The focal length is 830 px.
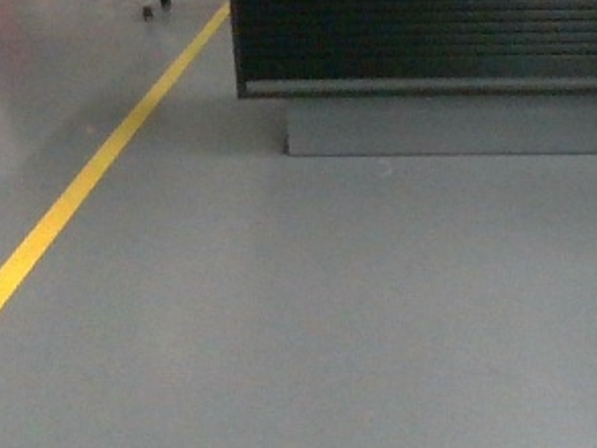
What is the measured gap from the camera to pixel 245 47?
1.672 metres

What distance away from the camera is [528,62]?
5.354 ft

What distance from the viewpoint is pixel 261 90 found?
67.23 inches

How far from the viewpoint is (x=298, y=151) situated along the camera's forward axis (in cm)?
181.5

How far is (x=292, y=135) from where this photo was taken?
1802mm
